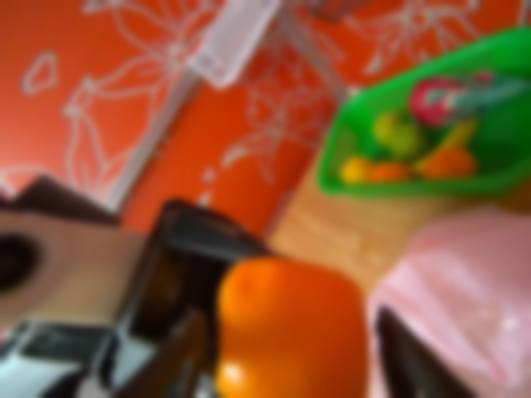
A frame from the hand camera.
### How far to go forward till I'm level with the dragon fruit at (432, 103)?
around 346 mm

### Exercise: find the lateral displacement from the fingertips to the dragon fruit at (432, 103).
right by 249 mm

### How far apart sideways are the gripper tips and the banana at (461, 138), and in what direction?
right by 305 mm

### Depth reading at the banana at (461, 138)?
around 394 mm

